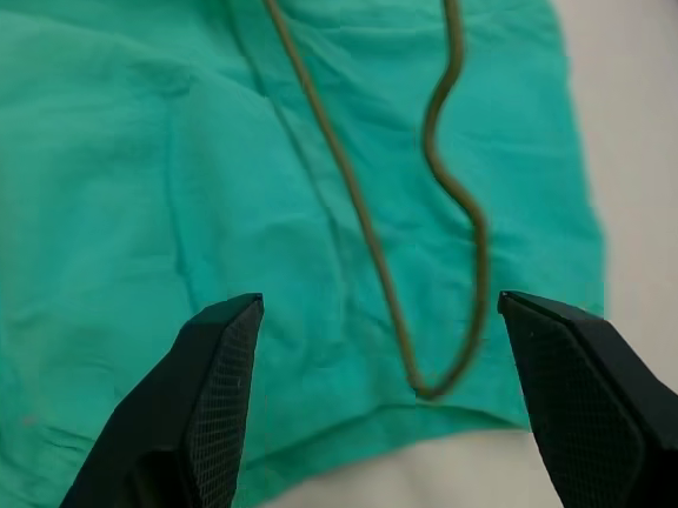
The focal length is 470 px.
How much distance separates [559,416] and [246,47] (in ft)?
0.756

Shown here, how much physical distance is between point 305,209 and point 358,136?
0.066 m

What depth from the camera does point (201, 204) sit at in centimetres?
19.8

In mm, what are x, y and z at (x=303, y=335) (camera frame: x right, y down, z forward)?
(-15, 33, 189)

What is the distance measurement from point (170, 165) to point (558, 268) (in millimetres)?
214

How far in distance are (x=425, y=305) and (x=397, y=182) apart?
0.071 meters

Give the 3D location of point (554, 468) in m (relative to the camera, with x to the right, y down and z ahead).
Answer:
(0.038, 0.037, 0.079)

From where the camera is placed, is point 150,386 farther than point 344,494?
No

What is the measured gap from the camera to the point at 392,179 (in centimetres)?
25.3

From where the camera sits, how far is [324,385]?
0.192 meters

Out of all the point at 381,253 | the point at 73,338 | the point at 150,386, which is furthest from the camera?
the point at 381,253

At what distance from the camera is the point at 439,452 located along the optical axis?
217 mm

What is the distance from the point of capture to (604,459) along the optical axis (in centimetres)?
6.6

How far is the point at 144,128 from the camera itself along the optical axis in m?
0.201

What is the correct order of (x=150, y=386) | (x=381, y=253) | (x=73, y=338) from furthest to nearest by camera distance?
(x=381, y=253) > (x=73, y=338) > (x=150, y=386)

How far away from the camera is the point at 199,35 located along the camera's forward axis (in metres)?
0.233

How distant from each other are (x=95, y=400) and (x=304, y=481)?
9.0 cm

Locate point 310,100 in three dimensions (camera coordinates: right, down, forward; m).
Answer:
(-0.015, -0.081, 0.248)

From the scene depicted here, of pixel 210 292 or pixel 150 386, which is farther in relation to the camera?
pixel 210 292

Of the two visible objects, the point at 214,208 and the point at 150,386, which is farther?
the point at 214,208

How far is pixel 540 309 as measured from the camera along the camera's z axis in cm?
8.8

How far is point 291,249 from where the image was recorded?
198 millimetres

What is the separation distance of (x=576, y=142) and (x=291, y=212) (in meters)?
0.221
